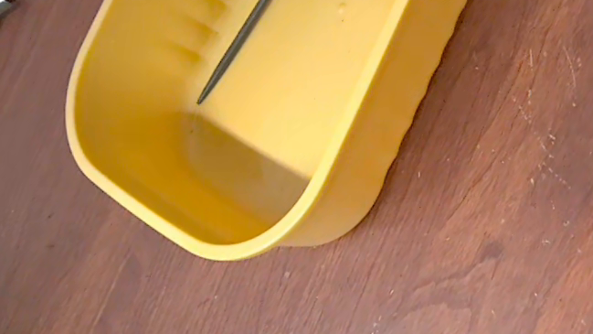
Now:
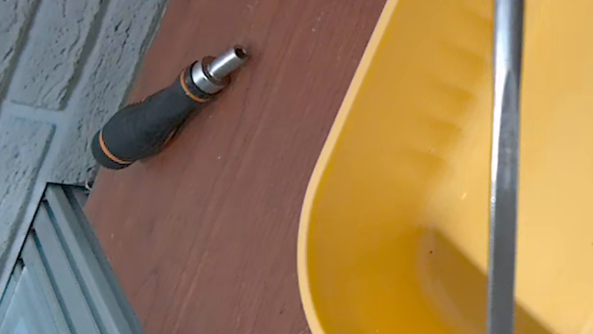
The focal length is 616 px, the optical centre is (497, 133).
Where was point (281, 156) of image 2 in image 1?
[50, 84]
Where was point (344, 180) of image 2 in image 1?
[107, 56]
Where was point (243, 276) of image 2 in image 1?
[7, 196]
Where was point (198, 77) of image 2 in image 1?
out of view
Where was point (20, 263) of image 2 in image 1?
out of view
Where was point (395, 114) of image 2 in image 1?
[153, 8]
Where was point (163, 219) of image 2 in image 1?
out of view
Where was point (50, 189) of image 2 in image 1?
out of view
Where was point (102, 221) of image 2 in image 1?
out of view
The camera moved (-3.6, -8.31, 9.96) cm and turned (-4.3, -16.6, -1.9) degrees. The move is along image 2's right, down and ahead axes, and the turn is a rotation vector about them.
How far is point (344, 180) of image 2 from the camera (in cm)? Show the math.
Match in image 1: (107, 56)
Lens distortion: small, but non-square pixels can throw off triangulation
Depth ≈ 24.9 cm
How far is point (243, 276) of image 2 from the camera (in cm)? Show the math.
Match in image 1: (7, 196)
Lens distortion: small, but non-square pixels can throw off triangulation
Depth ≈ 36.9 cm
